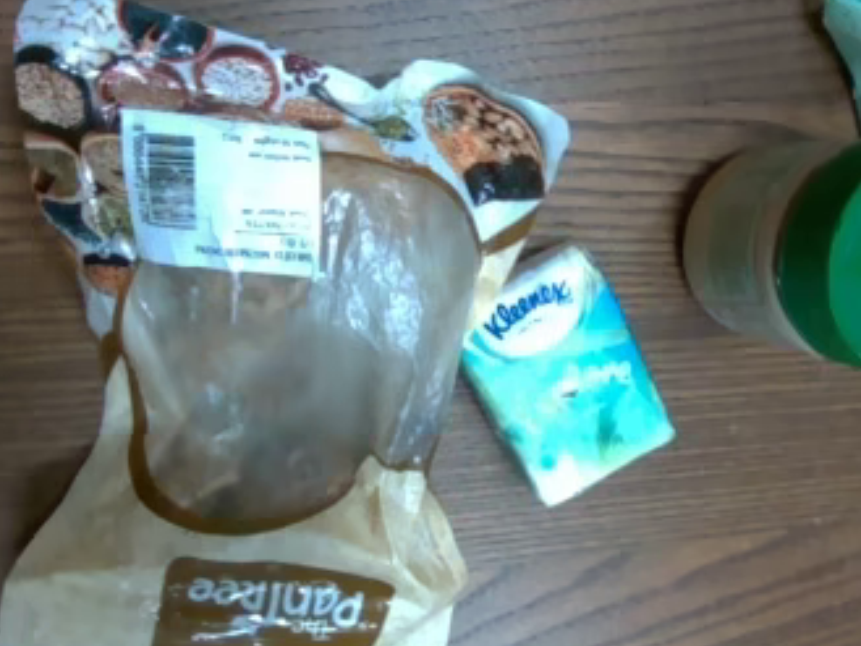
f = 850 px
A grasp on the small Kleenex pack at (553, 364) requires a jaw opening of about 5.2cm.
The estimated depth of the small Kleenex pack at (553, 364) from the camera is 27.5cm.
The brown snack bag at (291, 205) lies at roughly 22.1cm from the camera.
